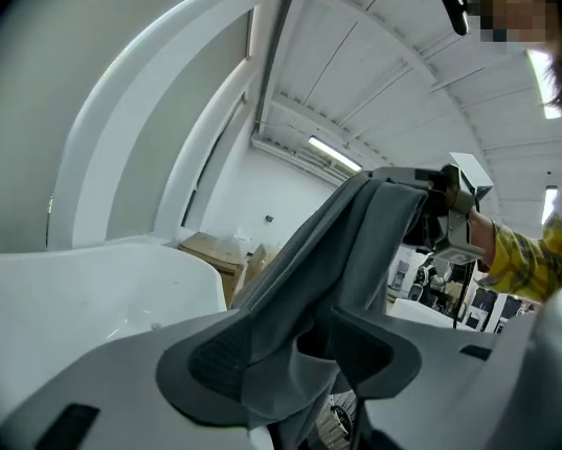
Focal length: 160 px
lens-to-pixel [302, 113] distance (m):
2.17
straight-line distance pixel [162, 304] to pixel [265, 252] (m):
0.91
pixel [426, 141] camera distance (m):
1.63
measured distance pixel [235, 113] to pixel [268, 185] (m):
1.76
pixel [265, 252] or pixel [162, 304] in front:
pixel [162, 304]
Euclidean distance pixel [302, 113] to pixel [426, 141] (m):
1.91
